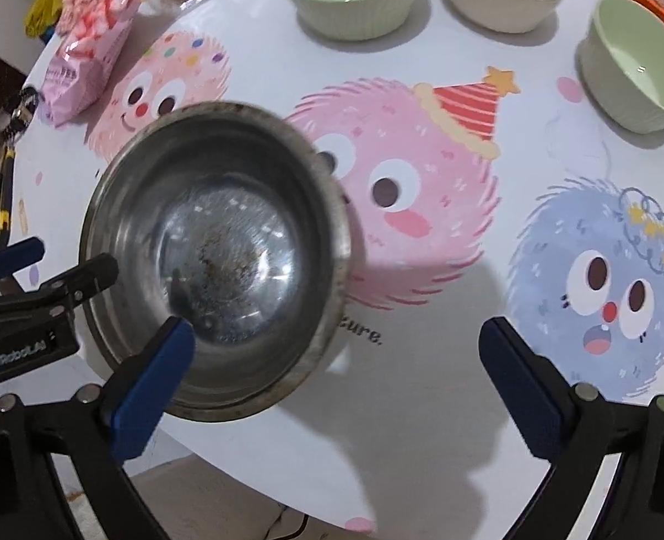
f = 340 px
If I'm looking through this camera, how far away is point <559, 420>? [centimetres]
approx. 6.2 cm

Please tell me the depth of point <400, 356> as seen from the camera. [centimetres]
approx. 20.6 cm

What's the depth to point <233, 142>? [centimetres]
approx. 19.3 cm

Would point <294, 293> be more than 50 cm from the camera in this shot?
no

